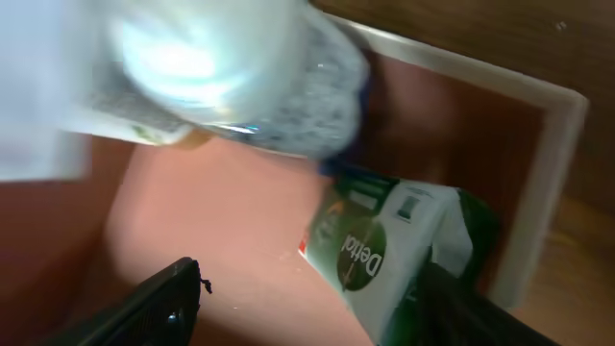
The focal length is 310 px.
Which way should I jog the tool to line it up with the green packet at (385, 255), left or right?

right

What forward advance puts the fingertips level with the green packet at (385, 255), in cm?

1.0

